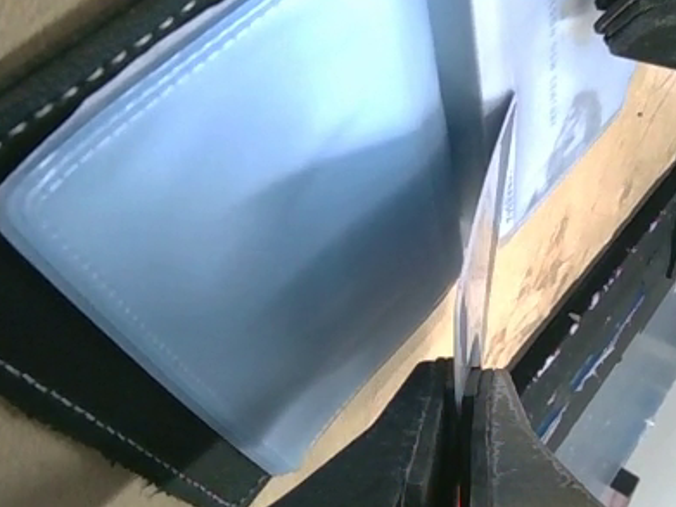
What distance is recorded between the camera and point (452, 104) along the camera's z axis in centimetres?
13.0

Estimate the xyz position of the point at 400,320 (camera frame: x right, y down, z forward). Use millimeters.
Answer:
(14, 15, 162)

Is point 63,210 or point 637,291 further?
point 637,291

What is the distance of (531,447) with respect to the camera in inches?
3.71

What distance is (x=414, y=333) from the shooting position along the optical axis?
0.189 m

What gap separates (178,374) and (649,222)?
1.076ft

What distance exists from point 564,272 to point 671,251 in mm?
183

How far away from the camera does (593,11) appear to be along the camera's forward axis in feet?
0.473

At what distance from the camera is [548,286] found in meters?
0.282

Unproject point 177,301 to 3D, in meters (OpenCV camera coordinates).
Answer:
(-0.020, 0.006, 0.104)

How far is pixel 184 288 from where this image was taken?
104mm

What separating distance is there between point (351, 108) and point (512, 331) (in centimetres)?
17.8

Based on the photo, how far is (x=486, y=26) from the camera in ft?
0.384

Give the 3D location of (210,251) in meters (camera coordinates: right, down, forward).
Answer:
(-0.016, 0.000, 0.104)

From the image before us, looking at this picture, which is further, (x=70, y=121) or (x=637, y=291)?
(x=637, y=291)

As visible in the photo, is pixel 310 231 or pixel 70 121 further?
pixel 310 231

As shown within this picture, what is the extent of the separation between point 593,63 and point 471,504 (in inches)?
4.34

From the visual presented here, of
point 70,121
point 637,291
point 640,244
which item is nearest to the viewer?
point 70,121

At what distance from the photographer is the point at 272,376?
0.132 m

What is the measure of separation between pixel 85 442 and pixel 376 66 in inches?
2.63

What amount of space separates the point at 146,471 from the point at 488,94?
83mm

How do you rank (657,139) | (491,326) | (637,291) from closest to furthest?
(491,326)
(657,139)
(637,291)

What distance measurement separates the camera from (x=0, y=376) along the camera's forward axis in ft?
0.316
